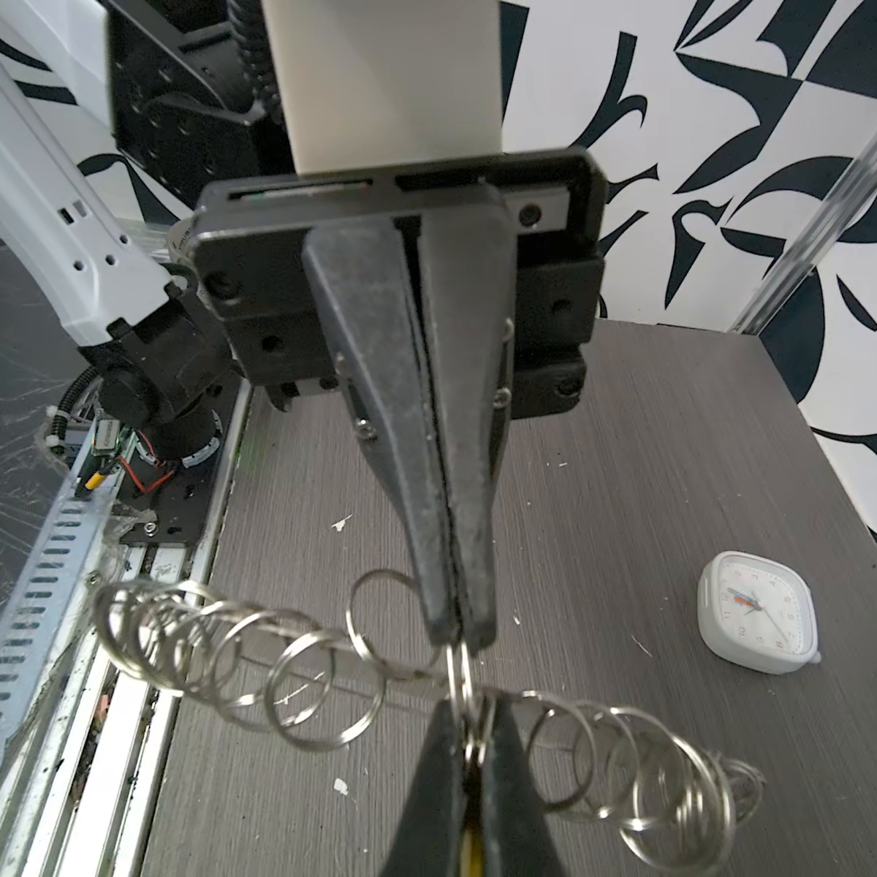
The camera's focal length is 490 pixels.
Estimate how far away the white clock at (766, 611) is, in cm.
44.7
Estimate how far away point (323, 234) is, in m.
0.106
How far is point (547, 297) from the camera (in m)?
0.141
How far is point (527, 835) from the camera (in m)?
0.062
